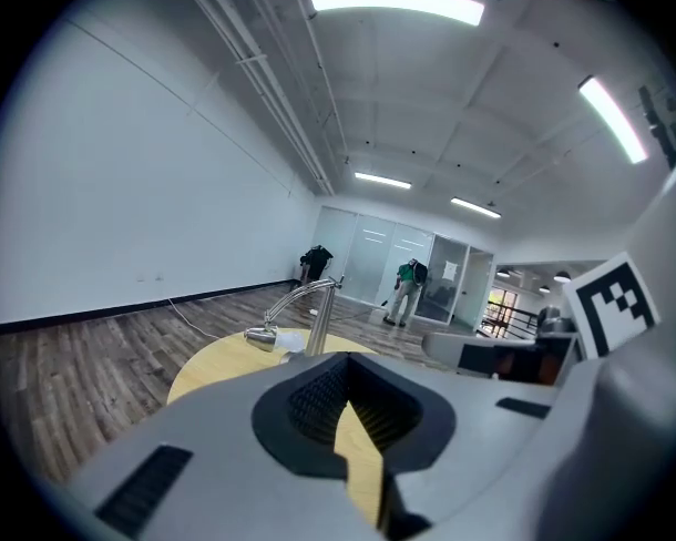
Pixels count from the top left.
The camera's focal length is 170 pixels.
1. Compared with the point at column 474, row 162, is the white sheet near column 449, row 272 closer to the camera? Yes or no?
No
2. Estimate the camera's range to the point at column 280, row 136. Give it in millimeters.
2532
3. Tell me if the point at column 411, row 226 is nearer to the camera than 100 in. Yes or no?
No
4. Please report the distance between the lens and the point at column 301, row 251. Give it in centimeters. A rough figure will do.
481
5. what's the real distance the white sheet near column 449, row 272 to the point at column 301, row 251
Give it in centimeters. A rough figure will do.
423
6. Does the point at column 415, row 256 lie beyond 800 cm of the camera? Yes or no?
No
